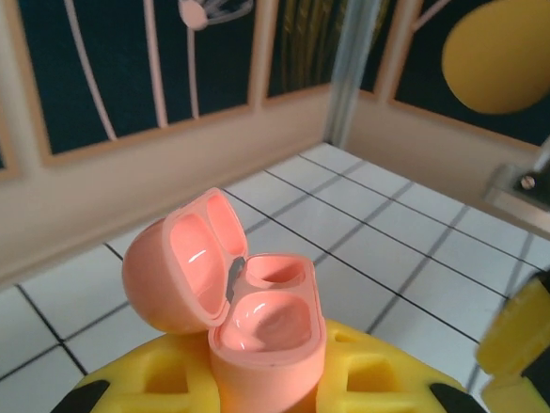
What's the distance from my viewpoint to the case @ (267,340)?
That's 7.1 centimetres.

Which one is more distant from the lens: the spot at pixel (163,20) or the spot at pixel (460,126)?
The spot at pixel (460,126) is the more distant one.

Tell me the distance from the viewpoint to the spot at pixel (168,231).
About 6.7 centimetres from the camera.

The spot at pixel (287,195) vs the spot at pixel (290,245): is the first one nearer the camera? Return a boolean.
False

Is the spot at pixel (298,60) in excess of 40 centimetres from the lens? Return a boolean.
True

